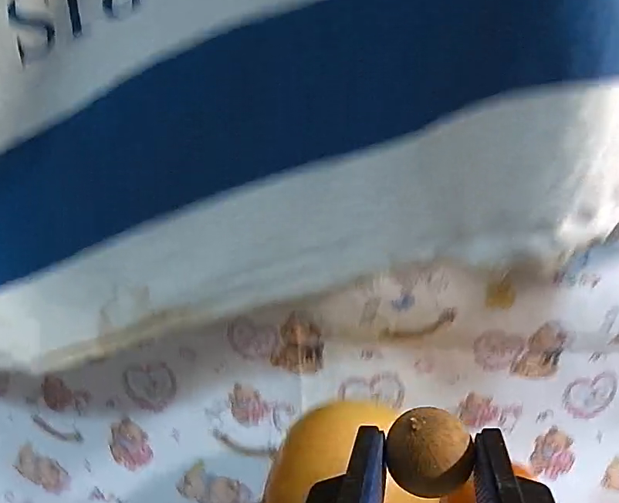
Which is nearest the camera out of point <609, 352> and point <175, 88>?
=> point <175, 88>
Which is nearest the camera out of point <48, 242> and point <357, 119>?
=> point <357, 119>
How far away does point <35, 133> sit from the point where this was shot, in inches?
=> 7.3
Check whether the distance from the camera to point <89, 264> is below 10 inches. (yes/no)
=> yes
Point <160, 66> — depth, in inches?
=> 6.9
